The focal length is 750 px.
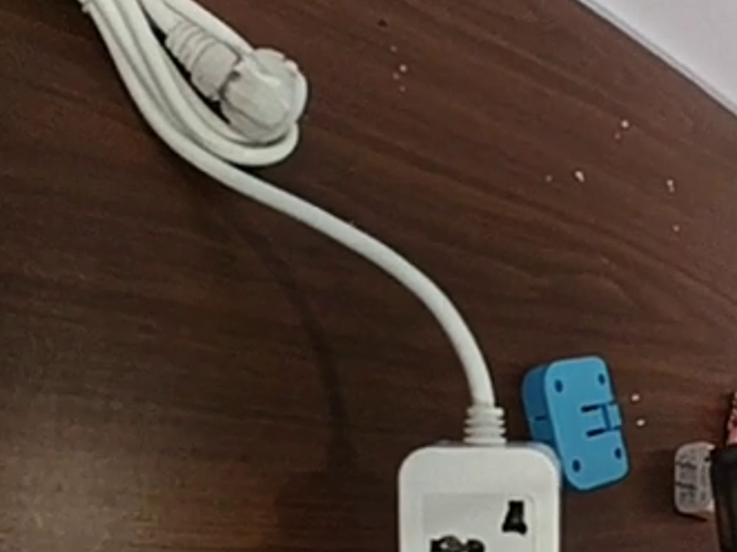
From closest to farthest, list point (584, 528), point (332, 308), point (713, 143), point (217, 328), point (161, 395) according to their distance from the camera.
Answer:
point (161, 395) < point (217, 328) < point (332, 308) < point (584, 528) < point (713, 143)

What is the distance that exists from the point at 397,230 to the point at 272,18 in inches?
4.57

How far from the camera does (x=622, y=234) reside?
1.480ft

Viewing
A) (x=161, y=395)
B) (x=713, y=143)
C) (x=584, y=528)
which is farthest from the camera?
(x=713, y=143)

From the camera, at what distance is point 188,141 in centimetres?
27.2

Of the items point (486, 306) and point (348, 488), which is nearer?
point (348, 488)

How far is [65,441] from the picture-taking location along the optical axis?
0.228m

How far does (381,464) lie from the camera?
296 mm

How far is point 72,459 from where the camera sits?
0.228 metres

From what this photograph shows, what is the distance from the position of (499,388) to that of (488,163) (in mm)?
123

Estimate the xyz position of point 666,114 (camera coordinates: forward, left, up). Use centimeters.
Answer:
(54.9, -22.9, 13.2)

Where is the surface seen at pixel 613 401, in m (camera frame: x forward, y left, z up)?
(0.370, -0.127, -0.065)

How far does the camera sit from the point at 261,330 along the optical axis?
0.285m

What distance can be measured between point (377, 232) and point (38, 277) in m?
0.150

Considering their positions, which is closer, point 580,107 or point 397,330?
point 397,330

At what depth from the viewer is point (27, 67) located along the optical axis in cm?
26.0

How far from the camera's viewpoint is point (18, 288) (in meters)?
0.235

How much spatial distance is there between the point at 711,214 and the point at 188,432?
1.475 feet

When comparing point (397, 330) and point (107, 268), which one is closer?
point (107, 268)

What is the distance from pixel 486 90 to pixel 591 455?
0.210 m

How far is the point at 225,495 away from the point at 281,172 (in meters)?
0.134

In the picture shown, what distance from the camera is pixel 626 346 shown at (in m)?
0.420

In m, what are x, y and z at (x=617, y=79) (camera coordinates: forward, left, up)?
(0.513, -0.176, 0.147)
